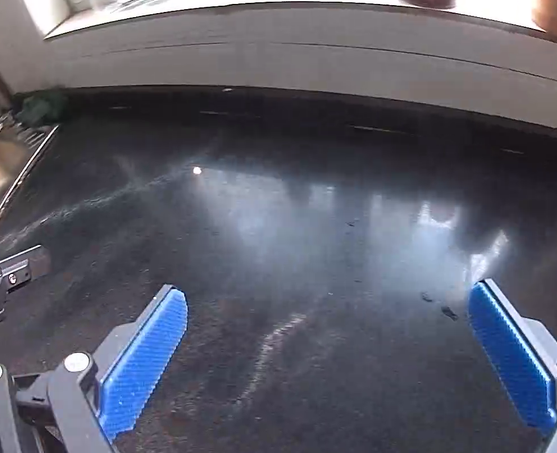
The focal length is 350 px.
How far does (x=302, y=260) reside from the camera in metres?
0.368

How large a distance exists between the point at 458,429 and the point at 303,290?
8.14 inches

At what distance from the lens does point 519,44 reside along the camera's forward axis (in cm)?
27.6

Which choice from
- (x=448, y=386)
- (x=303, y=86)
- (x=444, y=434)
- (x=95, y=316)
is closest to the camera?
(x=444, y=434)

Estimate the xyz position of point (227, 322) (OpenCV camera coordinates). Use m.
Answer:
(-0.054, 0.098, 0.347)

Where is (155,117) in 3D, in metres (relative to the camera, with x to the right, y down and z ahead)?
(-0.217, -0.181, 0.555)

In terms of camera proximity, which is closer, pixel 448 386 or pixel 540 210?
pixel 448 386

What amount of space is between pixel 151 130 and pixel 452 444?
586mm

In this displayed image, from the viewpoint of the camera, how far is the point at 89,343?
1.173 feet

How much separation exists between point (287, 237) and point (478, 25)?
318mm

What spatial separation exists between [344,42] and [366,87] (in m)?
0.071

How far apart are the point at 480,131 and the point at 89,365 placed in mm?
463

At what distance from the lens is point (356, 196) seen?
0.397 meters

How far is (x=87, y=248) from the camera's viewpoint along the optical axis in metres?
0.431

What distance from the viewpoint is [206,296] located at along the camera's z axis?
366 millimetres

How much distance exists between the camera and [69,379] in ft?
0.223

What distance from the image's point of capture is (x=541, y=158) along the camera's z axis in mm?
370

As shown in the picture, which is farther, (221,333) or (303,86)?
(303,86)

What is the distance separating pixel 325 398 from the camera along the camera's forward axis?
0.952 feet

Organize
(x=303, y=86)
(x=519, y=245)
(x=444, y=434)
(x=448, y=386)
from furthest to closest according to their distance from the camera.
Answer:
(x=303, y=86) > (x=519, y=245) > (x=448, y=386) > (x=444, y=434)

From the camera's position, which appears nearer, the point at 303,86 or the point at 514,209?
the point at 514,209

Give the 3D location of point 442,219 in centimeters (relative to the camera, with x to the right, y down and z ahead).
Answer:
(18.2, -0.5, 36.0)

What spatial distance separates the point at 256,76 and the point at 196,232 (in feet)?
0.757
